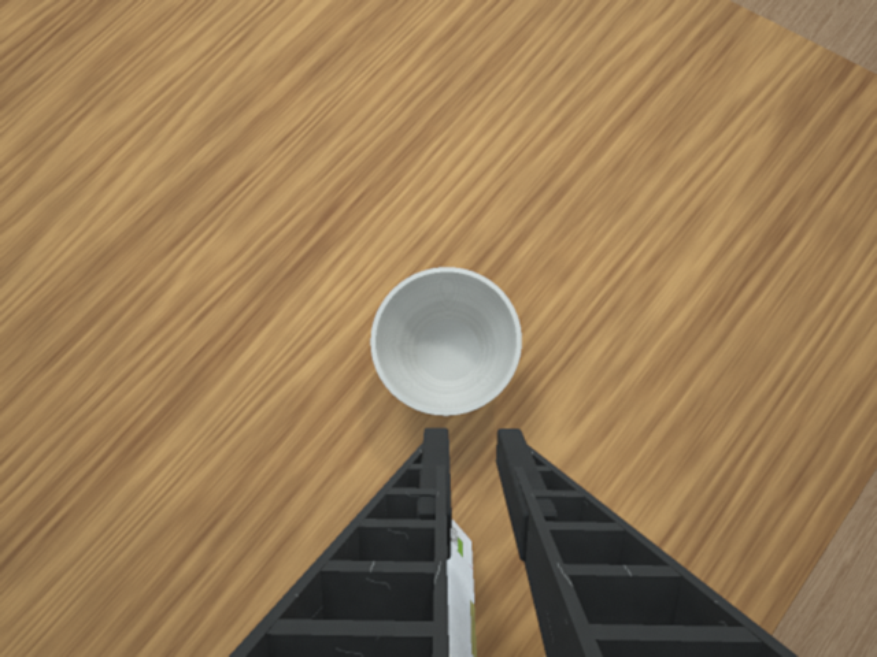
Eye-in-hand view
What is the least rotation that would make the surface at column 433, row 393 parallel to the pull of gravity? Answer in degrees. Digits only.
29

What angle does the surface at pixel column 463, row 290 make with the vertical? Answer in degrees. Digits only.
25

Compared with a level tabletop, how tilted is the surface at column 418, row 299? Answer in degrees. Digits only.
63

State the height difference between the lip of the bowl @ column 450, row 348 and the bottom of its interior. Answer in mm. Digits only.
37

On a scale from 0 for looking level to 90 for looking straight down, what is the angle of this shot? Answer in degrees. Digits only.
76

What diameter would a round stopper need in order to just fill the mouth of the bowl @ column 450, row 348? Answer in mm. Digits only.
76

